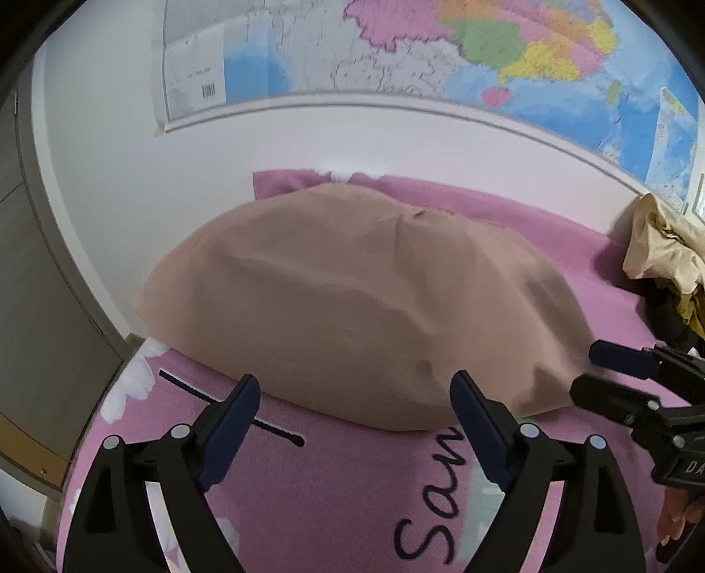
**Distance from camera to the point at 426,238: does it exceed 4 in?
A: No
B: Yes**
B

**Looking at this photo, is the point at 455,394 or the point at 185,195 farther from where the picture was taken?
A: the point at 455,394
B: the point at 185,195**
B

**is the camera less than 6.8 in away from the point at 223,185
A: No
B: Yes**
A

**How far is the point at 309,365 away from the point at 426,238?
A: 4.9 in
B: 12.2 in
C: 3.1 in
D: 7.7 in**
A

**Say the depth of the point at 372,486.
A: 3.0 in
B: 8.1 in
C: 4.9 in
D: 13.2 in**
C

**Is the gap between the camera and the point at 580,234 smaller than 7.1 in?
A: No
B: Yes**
A

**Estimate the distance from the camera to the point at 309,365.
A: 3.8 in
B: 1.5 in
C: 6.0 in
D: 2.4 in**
C

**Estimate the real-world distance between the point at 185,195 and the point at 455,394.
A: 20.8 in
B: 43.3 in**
A

